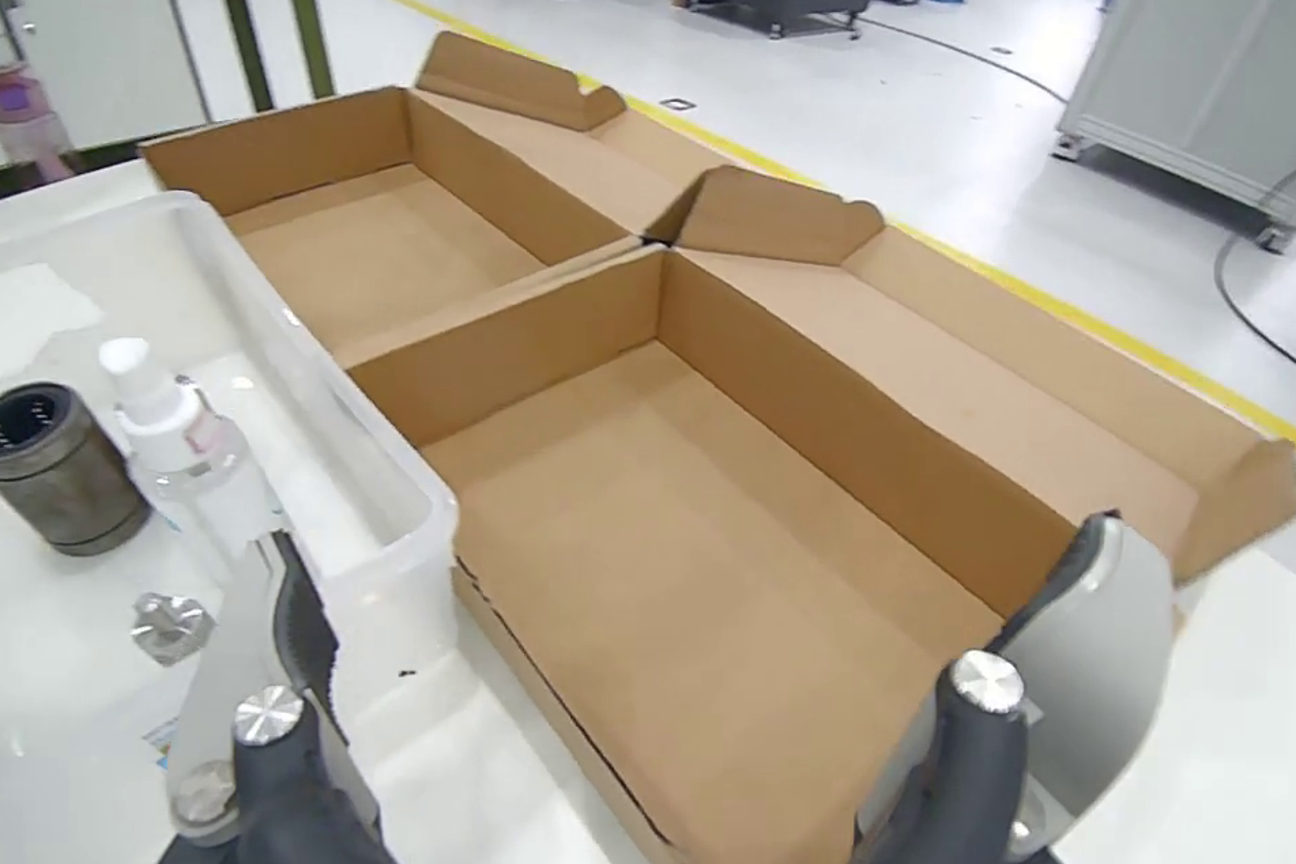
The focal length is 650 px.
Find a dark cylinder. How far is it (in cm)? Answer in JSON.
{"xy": [53, 464], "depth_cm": 27.5}
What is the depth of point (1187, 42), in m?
2.12
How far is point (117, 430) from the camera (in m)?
0.37
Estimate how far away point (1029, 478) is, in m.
0.30
